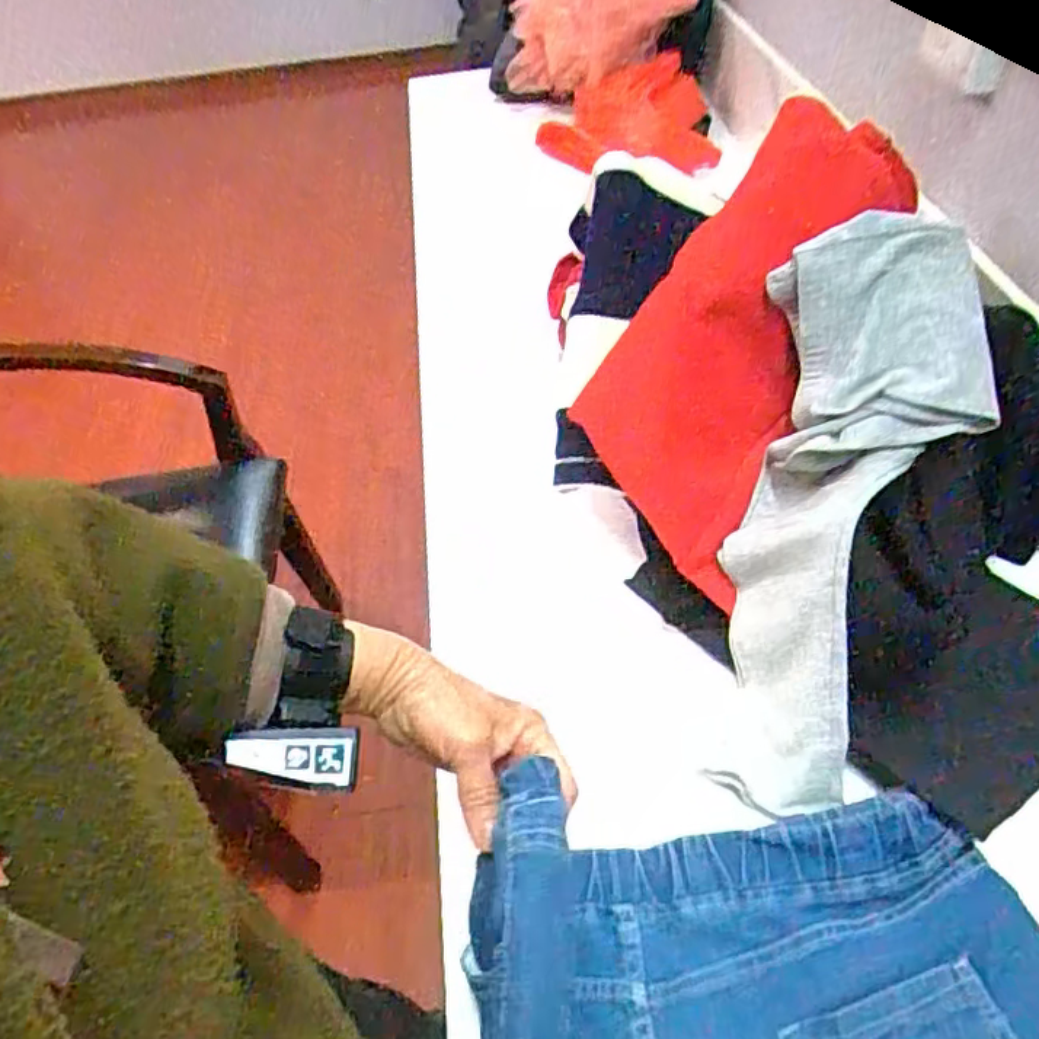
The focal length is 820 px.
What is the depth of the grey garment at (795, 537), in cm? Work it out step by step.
Edges: (909, 212), (798, 812)
True span: about 39.4 cm
Apparent span = sqrt((909 - 798)^2 + (812 - 212)^2) = 610 px
Depth = focal length * true span / apparent span = 820 * 39.4 / 610 = 53.0 cm
